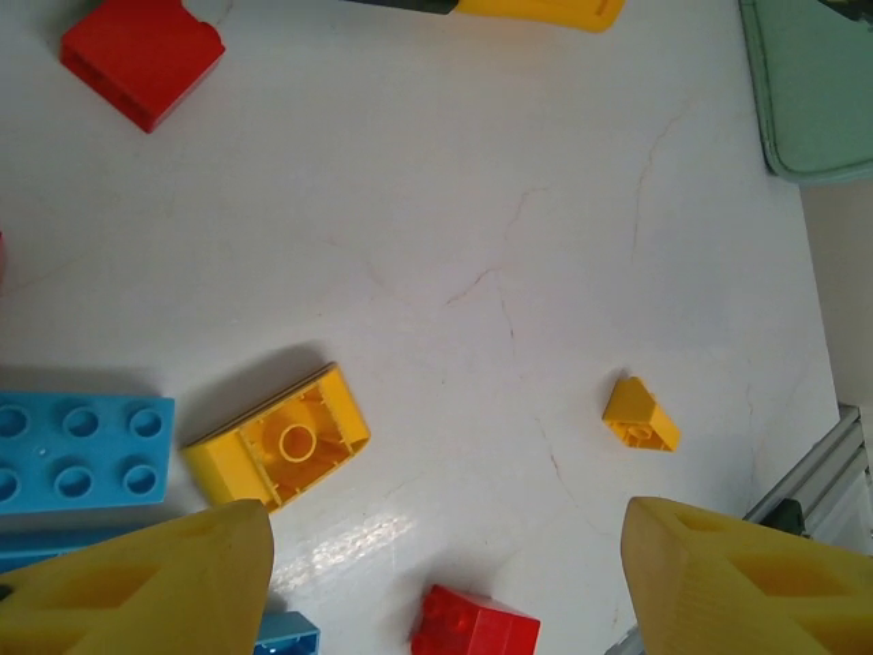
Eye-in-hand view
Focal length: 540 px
- A person facing toward the camera: which side of the yellow lego at (274, 450) is the blue brick at (74, 450) on for them, left or right?
A. left
B. right
- B
- If a person described the yellow lego at (274, 450) as being to the left of the red lego at (141, 51) here, did they get it right?
A. yes
B. no
- B
- For a person standing where the camera is and facing the same way, which hand, right or left, is farther from the blue brick at (74, 450)?
A. right
B. left
- A
